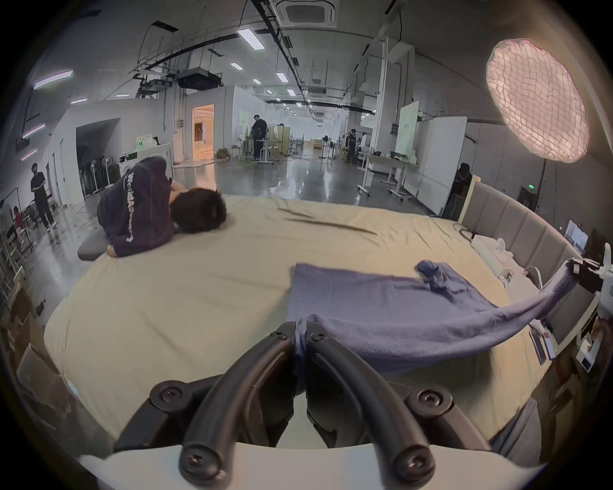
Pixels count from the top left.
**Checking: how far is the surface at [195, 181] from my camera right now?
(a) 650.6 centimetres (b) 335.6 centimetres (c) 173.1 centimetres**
b

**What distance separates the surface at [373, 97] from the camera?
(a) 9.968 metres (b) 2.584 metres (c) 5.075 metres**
c

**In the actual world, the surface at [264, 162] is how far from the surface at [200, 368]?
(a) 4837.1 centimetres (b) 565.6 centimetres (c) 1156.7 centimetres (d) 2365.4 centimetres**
b

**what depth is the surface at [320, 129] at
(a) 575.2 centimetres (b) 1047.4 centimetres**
a

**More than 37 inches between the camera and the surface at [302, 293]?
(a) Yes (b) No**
b

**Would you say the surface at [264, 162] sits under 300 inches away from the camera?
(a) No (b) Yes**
b

